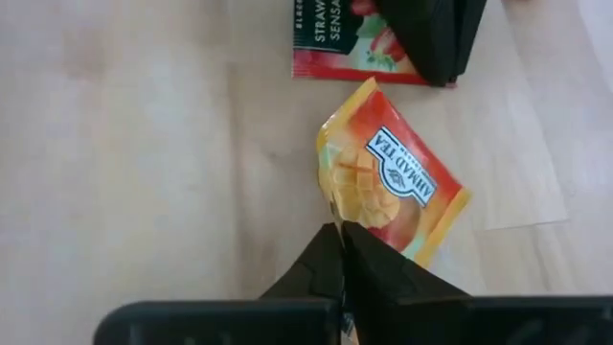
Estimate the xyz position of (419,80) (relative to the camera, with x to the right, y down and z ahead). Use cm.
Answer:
(4.9, -4.3, 13.9)

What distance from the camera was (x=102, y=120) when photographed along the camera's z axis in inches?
4.55

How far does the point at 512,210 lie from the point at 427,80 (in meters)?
0.067

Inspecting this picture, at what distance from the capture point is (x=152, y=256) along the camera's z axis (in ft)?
0.349

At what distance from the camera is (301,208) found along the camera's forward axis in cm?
11.8

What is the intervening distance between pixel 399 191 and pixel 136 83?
111 mm

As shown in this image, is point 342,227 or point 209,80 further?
point 209,80

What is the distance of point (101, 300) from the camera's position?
10.1 centimetres

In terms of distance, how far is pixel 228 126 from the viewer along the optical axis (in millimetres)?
122

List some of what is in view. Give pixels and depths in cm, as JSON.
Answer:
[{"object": "orange mango sachet", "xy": [391, 183], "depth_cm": 11.8}]

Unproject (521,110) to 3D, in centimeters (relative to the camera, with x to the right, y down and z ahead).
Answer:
(10.0, -3.1, 14.5)

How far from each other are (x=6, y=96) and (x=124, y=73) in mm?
41

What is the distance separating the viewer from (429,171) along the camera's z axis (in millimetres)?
124

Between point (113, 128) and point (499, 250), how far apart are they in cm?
15.9

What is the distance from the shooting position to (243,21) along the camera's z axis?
135mm

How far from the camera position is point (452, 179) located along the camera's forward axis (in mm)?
127
